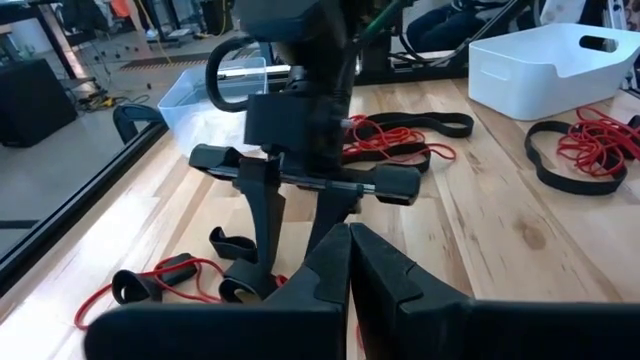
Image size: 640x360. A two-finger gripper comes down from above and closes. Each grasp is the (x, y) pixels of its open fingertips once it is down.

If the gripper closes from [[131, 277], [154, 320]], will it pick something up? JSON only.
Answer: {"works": true}

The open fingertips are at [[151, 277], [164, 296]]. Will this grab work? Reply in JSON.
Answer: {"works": false, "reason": "finger_hits_object"}

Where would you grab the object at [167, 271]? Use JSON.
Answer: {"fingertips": [[148, 269], [168, 305]]}

